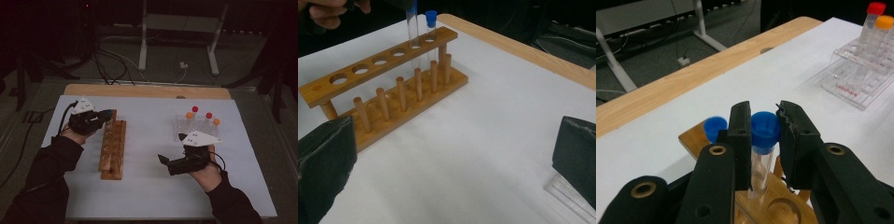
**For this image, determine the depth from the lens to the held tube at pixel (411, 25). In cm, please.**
Approximately 27.0 cm

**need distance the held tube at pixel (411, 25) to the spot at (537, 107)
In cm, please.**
Approximately 23.3 cm

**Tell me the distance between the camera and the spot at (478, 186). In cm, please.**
Approximately 24.2 cm

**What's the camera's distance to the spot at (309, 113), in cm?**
Approximately 31.3 cm

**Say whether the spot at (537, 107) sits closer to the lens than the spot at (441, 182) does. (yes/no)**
No

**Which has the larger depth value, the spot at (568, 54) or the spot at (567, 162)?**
The spot at (568, 54)

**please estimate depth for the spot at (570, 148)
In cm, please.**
Approximately 8.1 cm

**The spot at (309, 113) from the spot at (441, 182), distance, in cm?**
Approximately 24.1 cm

